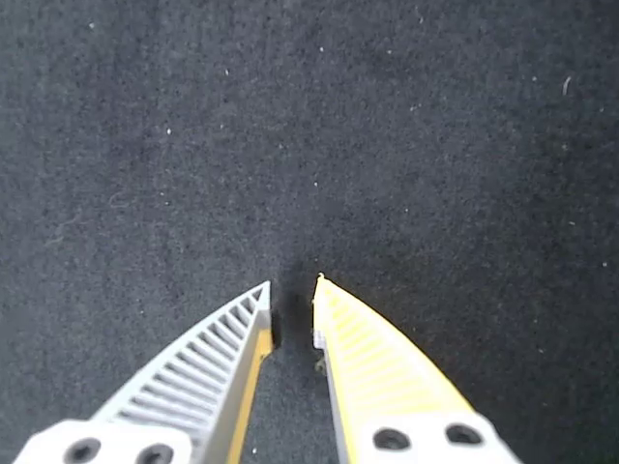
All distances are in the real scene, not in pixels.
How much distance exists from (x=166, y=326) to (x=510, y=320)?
9.5cm

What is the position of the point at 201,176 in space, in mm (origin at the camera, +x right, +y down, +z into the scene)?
(-28, -14, 124)

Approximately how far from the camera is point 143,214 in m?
0.13

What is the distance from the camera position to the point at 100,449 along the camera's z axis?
6.9cm

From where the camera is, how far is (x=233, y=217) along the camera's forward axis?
0.12 meters

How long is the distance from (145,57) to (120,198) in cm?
4.0

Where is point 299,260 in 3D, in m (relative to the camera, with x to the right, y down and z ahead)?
(0.000, 0.010, 0.122)

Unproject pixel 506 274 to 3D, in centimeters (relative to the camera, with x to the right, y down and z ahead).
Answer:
(5.4, 1.3, 11.5)

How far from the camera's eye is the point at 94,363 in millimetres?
134

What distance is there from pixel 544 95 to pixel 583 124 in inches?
0.48

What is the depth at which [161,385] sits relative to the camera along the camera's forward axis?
0.09 m

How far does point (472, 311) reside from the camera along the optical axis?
4.61 inches

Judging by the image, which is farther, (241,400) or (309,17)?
(309,17)

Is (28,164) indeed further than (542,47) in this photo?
Yes

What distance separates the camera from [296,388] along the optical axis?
4.93 inches

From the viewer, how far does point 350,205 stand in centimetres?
11.9

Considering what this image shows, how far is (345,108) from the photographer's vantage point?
117mm

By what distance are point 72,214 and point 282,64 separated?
7.5cm

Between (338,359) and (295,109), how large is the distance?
6.6 cm

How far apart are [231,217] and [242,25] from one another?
5.2 cm
